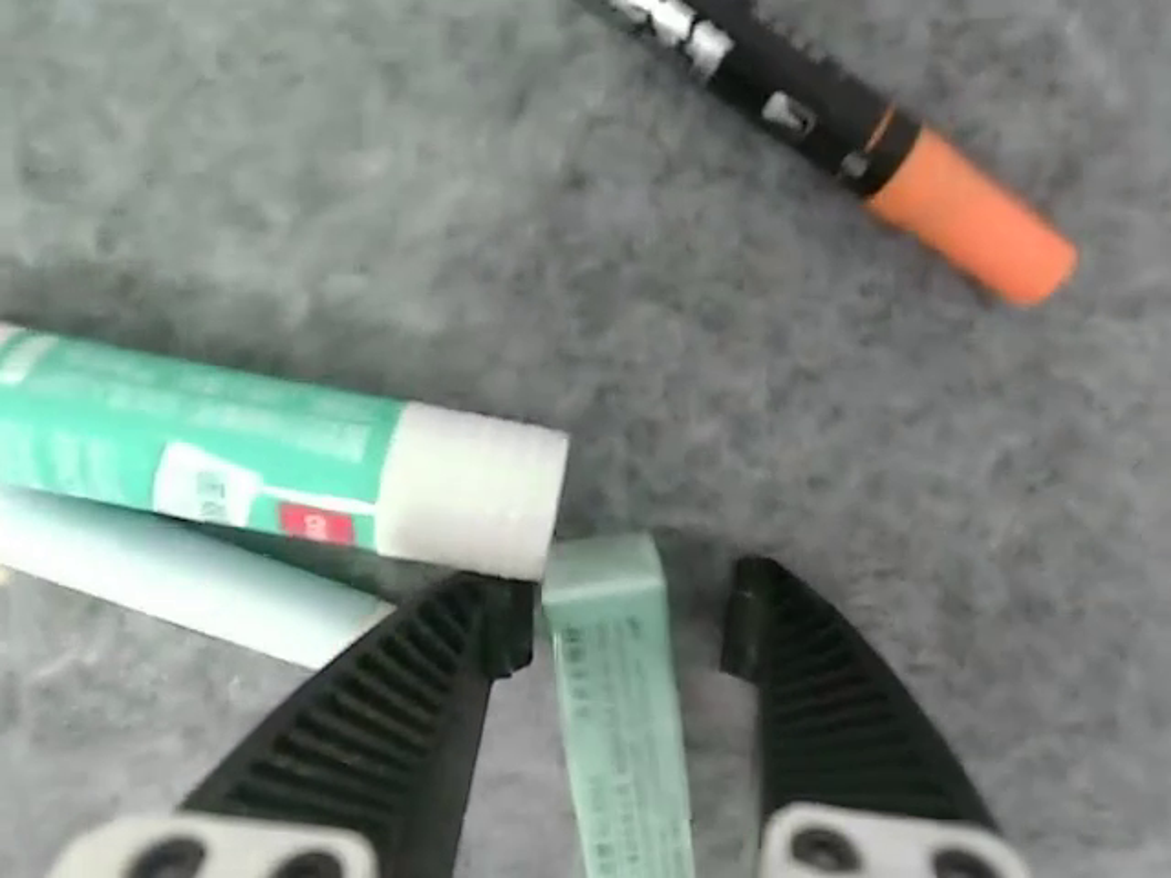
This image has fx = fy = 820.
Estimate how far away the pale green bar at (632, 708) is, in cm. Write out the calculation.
Actual size ≈ 1.7 cm
Opposite edges: (558, 716), (680, 703)
Size in the image = √((680 − 558)² + (716 − 703)²) = 123 px
Distance from the camera = focal length × actual size ÷ size in the image = 820 × 1.7 ÷ 123 = 11.3 cm
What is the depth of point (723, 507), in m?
0.12
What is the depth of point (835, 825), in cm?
7.5
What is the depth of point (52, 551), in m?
0.12
